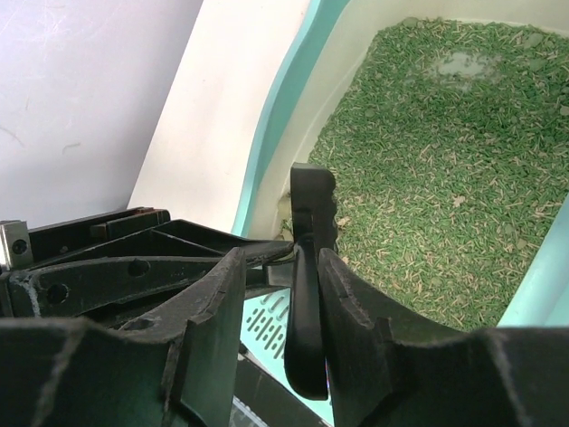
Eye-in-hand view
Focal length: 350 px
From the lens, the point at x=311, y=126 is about 47 cm away.
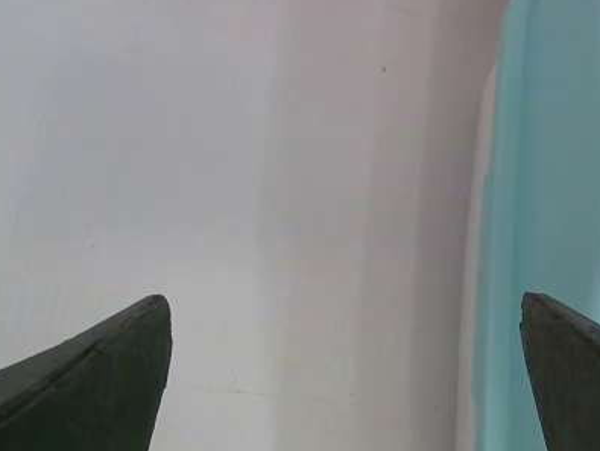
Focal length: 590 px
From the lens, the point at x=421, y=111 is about 42 cm away.
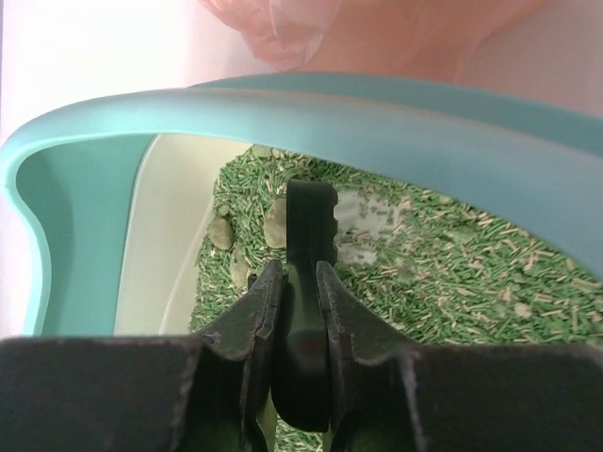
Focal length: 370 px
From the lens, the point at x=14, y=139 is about 15 cm away.
